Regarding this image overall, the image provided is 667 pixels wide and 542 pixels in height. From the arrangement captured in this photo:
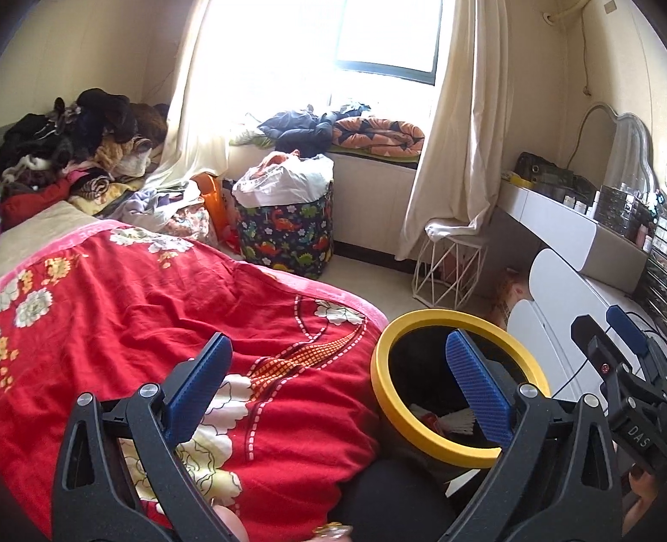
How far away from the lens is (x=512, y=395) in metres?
0.07

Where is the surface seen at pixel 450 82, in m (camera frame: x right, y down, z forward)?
(0.571, -0.914, 0.948)

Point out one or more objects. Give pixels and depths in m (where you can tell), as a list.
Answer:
- white dresser (567, 232)
- white wire stool (447, 266)
- red floral bedspread (135, 300): 0.305 m
- dinosaur-print laundry basket (284, 232): 1.227 m

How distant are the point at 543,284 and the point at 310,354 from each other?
0.76m

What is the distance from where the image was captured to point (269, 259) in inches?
52.45

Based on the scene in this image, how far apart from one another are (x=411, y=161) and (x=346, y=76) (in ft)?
3.83

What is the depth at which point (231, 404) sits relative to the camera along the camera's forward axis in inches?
8.81

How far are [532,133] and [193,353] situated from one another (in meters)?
1.73

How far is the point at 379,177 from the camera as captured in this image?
4.684 feet

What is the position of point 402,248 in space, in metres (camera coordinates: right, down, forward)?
(0.381, -0.124, 1.410)

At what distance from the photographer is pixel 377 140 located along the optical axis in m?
1.34

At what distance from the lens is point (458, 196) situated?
120.7cm

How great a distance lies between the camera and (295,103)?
1700mm

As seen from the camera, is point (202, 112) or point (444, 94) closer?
point (444, 94)

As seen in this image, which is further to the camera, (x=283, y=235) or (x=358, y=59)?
(x=358, y=59)

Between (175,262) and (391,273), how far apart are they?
1342mm

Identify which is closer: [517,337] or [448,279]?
[517,337]

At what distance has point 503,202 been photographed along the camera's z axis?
1.09m
